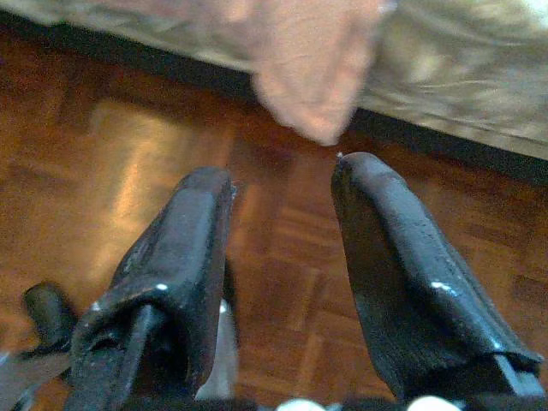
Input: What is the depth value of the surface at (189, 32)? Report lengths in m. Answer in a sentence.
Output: From the lens, the surface at (189, 32) is about 0.405 metres away.
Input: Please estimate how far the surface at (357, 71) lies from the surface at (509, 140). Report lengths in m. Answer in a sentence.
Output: Taking depth into account, the surface at (357, 71) and the surface at (509, 140) are 0.318 metres apart.
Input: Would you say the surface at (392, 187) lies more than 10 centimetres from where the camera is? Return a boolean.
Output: False
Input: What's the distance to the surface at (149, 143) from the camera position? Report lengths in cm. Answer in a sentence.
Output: In camera coordinates, the surface at (149, 143) has a depth of 66.2 centimetres.
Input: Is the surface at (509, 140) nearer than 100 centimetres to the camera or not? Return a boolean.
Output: True
